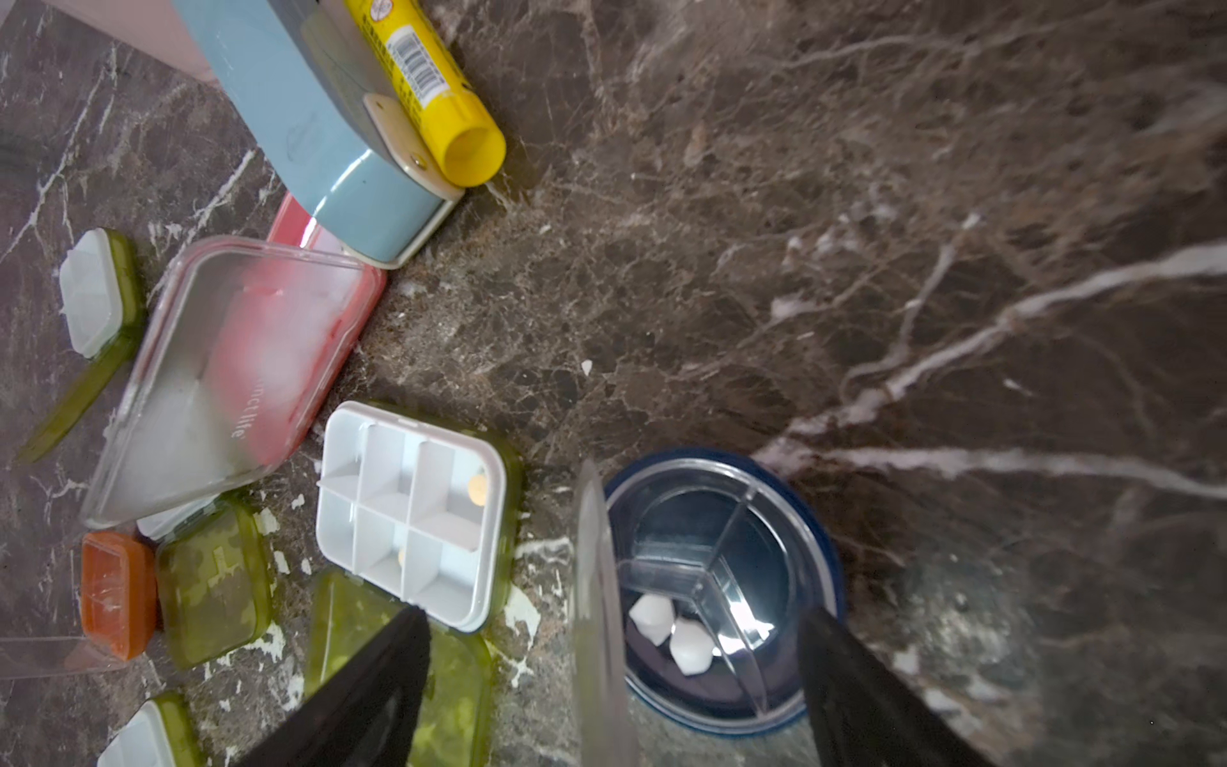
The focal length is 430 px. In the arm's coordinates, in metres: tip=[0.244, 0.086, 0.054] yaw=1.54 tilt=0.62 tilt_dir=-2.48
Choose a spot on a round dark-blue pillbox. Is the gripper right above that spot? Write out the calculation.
Round dark-blue pillbox: at (724, 592)
Going straight down, the gripper lands at: (662, 567)
Gap right in the image ≈ 0.018 m
Gap up in the image ≈ -0.003 m
Image right, in the arm's axes = (cos(yaw), sin(yaw)) = (cos(1.54), sin(1.54)) = (0.031, 1.000)
Image up, in the arm's axes = (-sin(yaw), cos(yaw)) = (-1.000, 0.031)
Move = gap right * image right + gap up * image up = 0.018 * (0.031, 1.000) + (-0.003) * (-1.000, 0.031) = (0.004, 0.018) m
Goal = tip + move = (0.244, 0.086) + (0.004, 0.018) = (0.248, 0.104) m
Distance to move = sqrt(0.004^2 + 0.018^2) = 0.018 m
Lined up (within 0.02 m)? 0.018 < 0.02, so yes
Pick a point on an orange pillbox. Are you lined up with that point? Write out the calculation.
Orange pillbox: at (115, 592)
Going straight down, the gripper lands at: (662, 567)
Gap right in the image ≈ -0.366 m
Gap up in the image ≈ -0.075 m
Image right, in the arm's axes = (cos(yaw), sin(yaw)) = (cos(1.54), sin(1.54)) = (0.031, 1.000)
Image up, in the arm's axes = (-sin(yaw), cos(yaw)) = (-1.000, 0.031)
Move = gap right * image right + gap up * image up = -0.366 * (0.031, 1.000) + (-0.075) * (-1.000, 0.031) = (0.064, -0.368) m
Goal = tip + move = (0.244, 0.086) + (0.064, -0.368) = (0.308, -0.282) m
Distance to move = sqrt(0.064^2 + (-0.368)^2) = 0.374 m
Lined up (within 0.02 m)? 0.374 >= 0.02, so no
